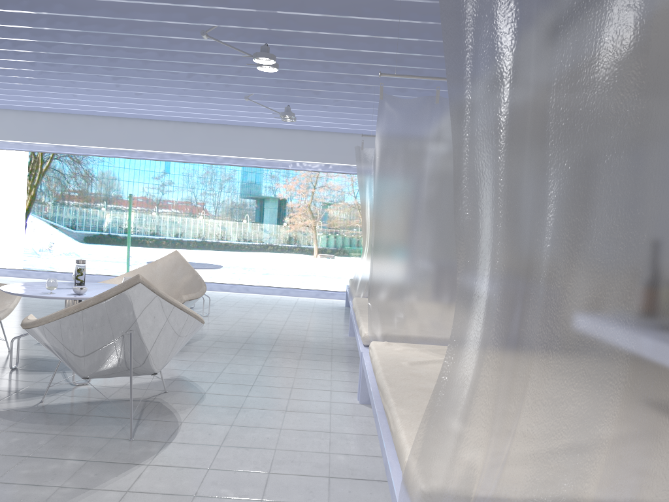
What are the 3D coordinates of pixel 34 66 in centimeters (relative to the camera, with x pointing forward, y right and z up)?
(595, -308, 189)

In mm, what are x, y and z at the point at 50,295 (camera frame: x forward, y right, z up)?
(3360, -1646, -256)

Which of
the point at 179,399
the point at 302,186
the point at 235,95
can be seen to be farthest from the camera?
the point at 302,186

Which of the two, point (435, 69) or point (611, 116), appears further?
point (435, 69)

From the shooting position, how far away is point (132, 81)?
20.7ft

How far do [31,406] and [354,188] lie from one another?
25.4 feet

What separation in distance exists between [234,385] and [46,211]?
26.6ft

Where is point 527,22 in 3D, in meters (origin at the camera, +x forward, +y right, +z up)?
(1.23, 0.41, 0.49)

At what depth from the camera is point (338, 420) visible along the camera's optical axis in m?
3.13

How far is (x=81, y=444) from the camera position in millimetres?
2559

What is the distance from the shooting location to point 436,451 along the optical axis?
1.33 meters

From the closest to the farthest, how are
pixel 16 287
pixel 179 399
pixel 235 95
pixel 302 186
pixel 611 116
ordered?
pixel 611 116 → pixel 179 399 → pixel 16 287 → pixel 235 95 → pixel 302 186

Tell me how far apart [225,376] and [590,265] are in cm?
299

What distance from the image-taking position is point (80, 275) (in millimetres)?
3710

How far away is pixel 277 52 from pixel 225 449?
3453 mm

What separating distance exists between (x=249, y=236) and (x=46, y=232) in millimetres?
3614

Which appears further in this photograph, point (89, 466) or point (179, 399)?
point (179, 399)

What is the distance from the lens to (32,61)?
561 centimetres

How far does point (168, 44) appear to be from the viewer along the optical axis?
4911 millimetres

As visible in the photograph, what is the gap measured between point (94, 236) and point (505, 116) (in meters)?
10.2

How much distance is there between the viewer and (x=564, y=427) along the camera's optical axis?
1.30 meters

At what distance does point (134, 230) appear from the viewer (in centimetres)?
1027

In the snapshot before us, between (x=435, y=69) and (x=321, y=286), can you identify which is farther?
(x=321, y=286)
